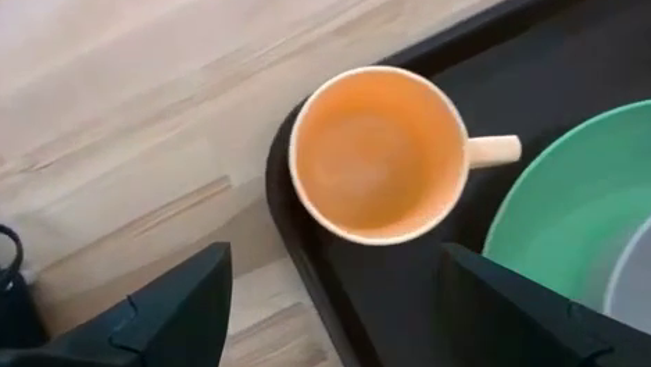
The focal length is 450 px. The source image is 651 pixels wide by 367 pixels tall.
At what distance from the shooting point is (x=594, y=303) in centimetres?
24.7

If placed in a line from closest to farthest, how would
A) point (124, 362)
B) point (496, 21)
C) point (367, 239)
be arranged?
point (124, 362) < point (367, 239) < point (496, 21)

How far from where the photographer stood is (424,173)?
0.908 ft

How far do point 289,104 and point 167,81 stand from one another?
8.7 cm

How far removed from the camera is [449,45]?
29.6 centimetres

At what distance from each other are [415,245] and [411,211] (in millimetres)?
51

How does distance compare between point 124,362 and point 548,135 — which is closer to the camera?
point 124,362

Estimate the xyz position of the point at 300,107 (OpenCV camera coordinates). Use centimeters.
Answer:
(-1.6, -4.8, 28.6)

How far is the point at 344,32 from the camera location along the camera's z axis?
12.39 inches

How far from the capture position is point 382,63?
292mm

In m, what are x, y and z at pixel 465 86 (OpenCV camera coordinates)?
(0.095, -0.065, 0.312)

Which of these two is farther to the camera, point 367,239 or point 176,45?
point 176,45

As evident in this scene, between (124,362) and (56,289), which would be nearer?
(124,362)

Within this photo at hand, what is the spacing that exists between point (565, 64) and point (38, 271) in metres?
0.390

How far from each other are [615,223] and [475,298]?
0.269 m

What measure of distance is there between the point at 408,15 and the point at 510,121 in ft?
0.330

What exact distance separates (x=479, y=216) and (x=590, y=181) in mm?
73

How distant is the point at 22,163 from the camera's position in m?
0.302

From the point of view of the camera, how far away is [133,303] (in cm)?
7.2

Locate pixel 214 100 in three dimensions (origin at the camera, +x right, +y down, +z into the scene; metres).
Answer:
(-0.078, -0.057, 0.309)

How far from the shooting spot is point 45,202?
0.988 ft

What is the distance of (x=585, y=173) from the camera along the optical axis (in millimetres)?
297

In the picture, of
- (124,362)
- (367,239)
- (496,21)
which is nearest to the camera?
(124,362)
